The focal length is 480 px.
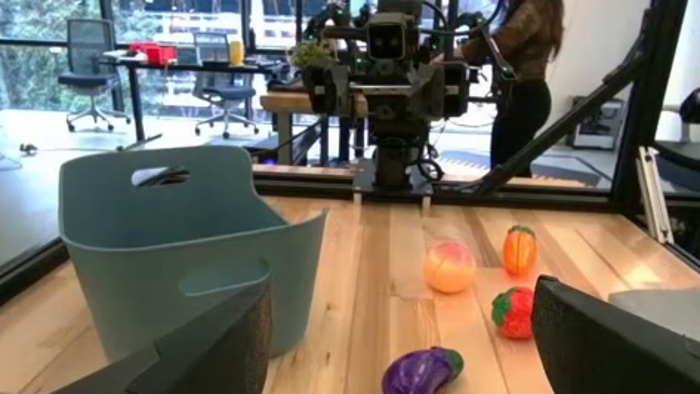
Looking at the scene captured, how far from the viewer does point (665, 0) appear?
65.8 cm

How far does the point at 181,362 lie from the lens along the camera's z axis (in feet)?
0.22

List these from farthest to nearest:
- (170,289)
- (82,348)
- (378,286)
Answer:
(378,286), (82,348), (170,289)

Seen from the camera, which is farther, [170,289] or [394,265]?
[394,265]

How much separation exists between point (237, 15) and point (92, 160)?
4.01 meters

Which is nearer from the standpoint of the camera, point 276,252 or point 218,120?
point 276,252

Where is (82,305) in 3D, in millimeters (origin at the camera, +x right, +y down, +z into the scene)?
(-251, 102, 444)

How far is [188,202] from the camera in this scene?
555mm

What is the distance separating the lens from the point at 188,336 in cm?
7.7

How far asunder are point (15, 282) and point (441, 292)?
0.42m

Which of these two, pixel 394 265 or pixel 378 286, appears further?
pixel 394 265

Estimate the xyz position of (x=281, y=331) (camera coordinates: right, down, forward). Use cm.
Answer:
(-5.3, 10.4, 36.9)

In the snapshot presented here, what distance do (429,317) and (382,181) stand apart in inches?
13.55

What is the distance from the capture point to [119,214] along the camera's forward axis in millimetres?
519

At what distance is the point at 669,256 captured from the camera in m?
0.60

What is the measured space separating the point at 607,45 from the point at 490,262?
388.2 centimetres

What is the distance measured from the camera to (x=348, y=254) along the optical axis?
57.6cm

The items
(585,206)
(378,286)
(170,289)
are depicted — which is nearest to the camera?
(170,289)

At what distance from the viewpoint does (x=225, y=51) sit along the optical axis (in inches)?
166.49

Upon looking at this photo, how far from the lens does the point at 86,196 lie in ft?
1.58

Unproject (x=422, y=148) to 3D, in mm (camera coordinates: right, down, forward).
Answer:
(113, -74, 750)

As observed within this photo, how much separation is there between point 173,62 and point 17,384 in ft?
13.72

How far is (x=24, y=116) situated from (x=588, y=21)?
492.9cm
